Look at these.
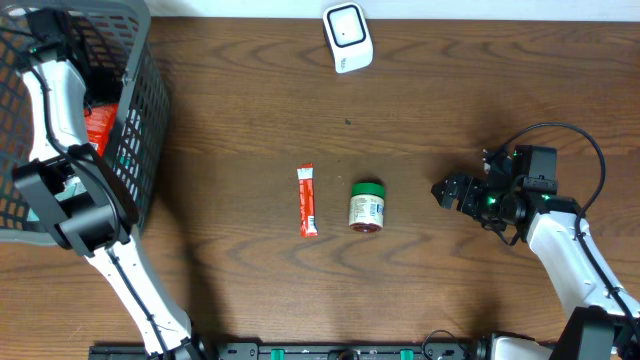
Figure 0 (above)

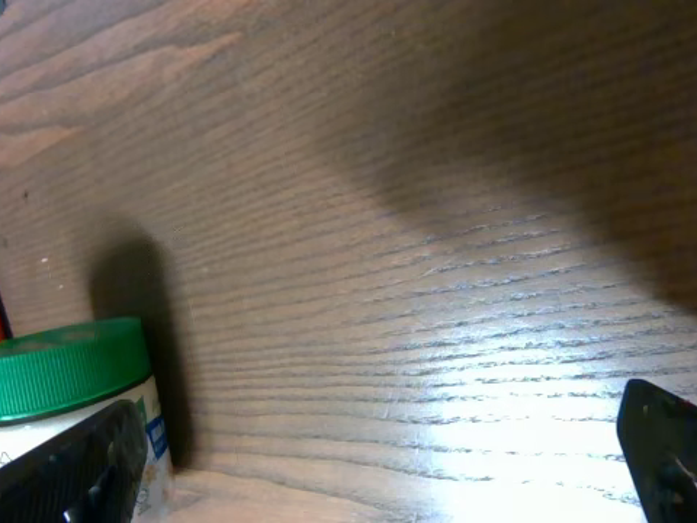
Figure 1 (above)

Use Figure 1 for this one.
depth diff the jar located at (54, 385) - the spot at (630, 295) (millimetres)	53
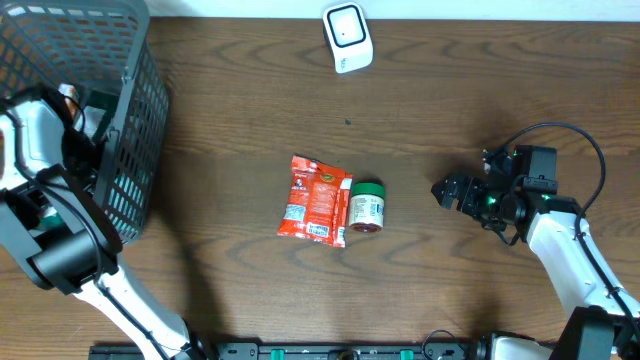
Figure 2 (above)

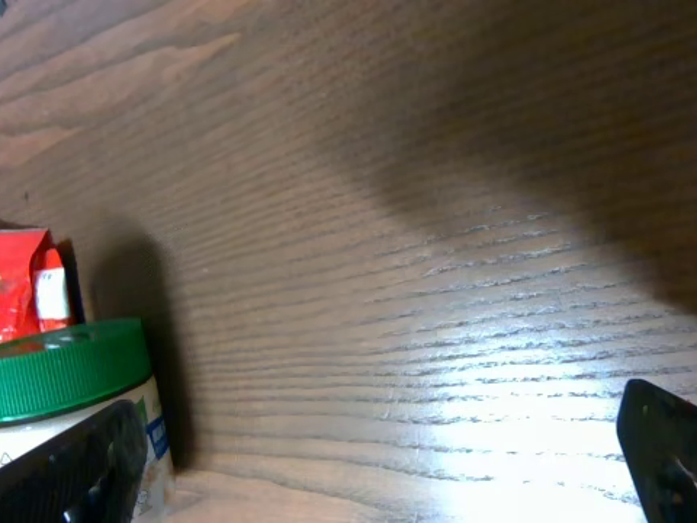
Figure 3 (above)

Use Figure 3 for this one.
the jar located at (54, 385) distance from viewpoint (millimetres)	173
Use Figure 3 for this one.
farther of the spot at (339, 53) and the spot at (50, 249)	spot at (50, 249)
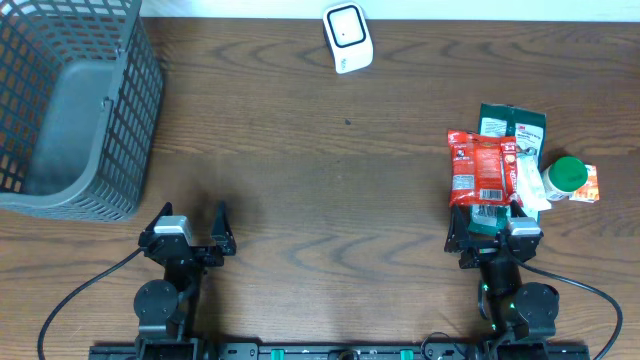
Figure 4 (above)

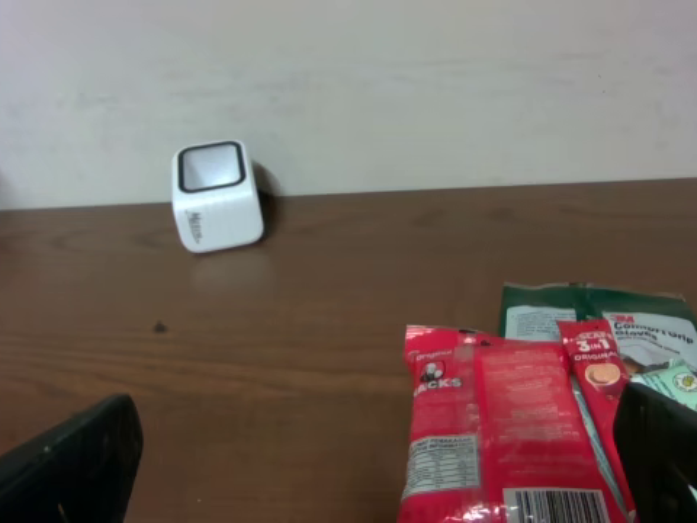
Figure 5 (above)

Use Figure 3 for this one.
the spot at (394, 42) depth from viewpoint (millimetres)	142
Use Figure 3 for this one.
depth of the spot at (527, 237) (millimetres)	132
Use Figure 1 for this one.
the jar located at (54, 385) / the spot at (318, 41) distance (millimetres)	153
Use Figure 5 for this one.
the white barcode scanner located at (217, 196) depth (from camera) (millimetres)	488
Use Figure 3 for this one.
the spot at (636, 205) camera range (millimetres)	117
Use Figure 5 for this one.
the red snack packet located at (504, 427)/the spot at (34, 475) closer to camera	spot at (34, 475)
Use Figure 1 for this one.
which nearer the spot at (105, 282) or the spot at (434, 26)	spot at (434, 26)
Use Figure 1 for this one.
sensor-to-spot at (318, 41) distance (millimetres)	155
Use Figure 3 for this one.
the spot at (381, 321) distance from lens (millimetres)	159
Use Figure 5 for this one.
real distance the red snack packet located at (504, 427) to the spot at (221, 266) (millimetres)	340
